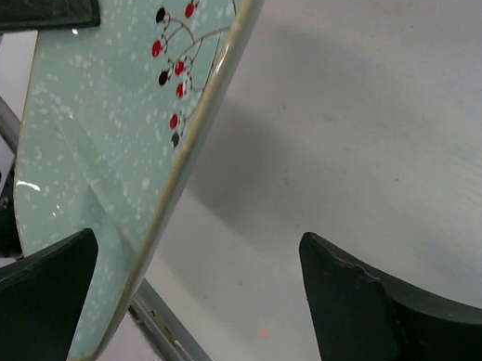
In this image, the plate at (101,130) sits on the gripper's left.
Moving straight along its axis, the tool tip reaches the level of the plate at (101,130) after 3.5 centimetres.
